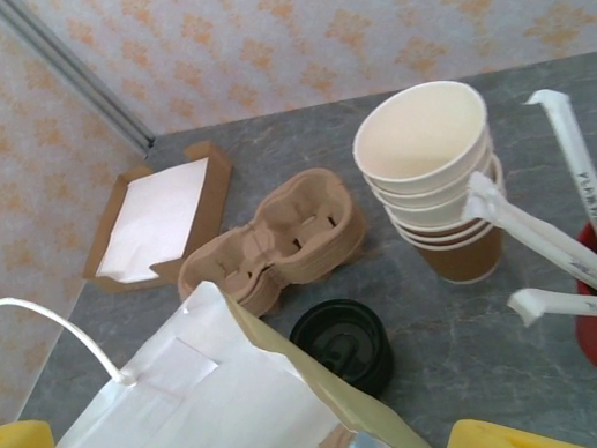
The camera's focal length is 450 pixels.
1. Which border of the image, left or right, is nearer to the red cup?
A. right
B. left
A.
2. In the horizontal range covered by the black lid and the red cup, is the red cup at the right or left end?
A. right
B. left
A.
